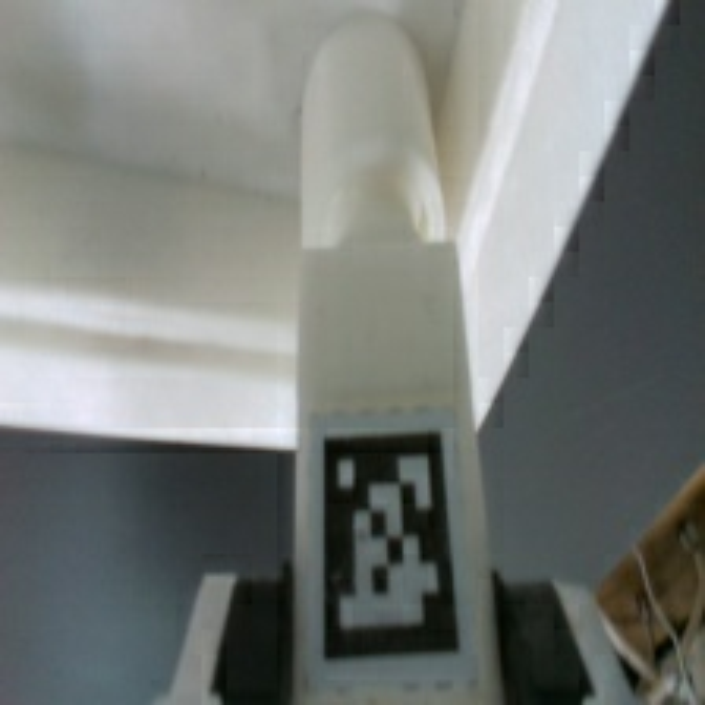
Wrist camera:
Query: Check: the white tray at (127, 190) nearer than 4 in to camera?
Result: no
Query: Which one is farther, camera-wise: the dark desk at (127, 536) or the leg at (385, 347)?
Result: dark desk
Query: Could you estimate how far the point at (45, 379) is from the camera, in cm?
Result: 12.7
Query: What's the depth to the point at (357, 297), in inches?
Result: 3.2
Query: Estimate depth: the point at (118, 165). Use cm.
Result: 13.2
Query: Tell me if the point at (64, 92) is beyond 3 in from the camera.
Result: yes
